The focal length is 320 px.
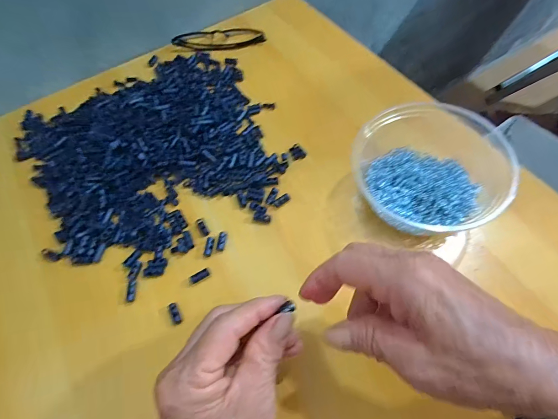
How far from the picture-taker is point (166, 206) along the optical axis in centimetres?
34.8

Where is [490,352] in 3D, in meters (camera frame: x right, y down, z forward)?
(0.097, 0.066, 0.138)

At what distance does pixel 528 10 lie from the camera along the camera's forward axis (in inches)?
39.25

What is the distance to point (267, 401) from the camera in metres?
0.188

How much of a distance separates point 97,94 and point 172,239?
0.865ft

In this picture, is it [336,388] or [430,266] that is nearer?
[430,266]

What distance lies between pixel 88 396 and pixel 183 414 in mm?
149

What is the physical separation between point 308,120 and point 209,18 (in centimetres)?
32.2

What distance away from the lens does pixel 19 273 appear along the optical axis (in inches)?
13.08

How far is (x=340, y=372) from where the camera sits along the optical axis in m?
0.253

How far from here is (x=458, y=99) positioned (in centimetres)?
92.4

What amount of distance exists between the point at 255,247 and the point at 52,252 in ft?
0.669

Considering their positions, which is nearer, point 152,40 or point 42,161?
point 42,161

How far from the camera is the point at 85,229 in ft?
1.105

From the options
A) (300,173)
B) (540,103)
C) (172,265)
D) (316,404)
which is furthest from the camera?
(540,103)

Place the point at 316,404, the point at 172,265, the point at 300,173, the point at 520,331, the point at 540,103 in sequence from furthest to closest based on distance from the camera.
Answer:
the point at 540,103 → the point at 300,173 → the point at 172,265 → the point at 316,404 → the point at 520,331

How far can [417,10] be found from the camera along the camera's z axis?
710 millimetres

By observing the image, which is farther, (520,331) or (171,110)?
(171,110)

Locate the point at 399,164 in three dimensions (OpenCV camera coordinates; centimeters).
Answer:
(12.4, -4.6, 31.5)

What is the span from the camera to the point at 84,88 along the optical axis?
46.4 cm

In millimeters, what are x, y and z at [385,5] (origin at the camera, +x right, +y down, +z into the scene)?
(229, -436, 663)

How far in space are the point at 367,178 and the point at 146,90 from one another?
12.38 inches

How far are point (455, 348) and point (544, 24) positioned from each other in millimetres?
1439
